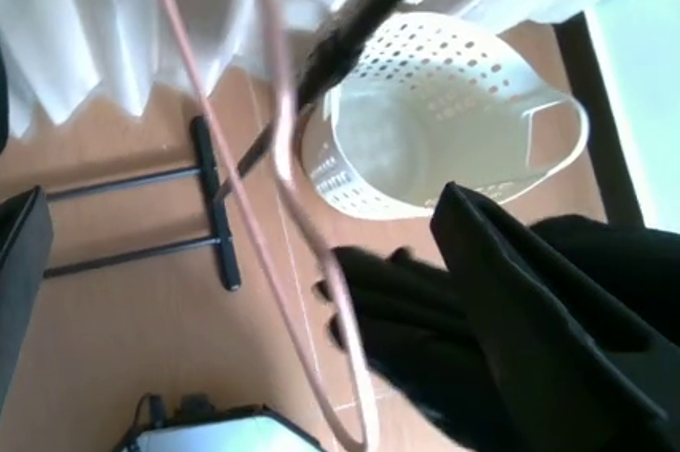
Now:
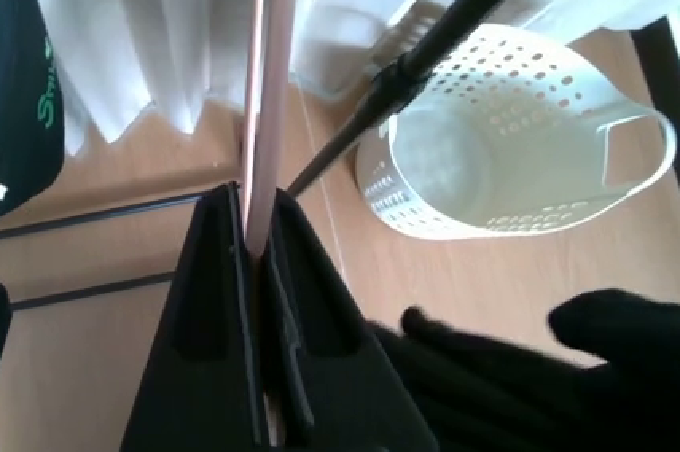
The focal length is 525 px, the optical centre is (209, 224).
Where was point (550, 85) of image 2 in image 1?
[481, 72]
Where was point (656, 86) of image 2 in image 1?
[574, 76]
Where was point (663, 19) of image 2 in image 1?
[580, 14]
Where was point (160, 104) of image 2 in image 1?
[107, 85]
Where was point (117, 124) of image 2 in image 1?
[64, 105]
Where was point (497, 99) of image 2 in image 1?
[434, 85]
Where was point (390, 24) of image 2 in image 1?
[333, 9]
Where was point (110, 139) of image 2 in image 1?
[57, 120]
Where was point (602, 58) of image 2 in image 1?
[528, 48]
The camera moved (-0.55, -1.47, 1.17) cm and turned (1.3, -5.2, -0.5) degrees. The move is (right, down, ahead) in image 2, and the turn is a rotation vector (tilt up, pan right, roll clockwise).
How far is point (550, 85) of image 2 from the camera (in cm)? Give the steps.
In image 1: (481, 72)
Lens distortion: small
Without the rotation = (481, 72) rotated by (-1.3, 5.2, 0.5) degrees = (544, 80)
Disparity in x = 544 - 550 = -6 px, too small to triangulate
Depth by eye ~ 99.7 cm
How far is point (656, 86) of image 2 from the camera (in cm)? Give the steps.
In image 1: (574, 76)
Lens distortion: small
Without the rotation = (574, 76) rotated by (-1.3, 5.2, 0.5) degrees = (648, 82)
Disparity in x = 648 - 656 = -8 px, too small to triangulate
Depth by eye ~ 124.4 cm
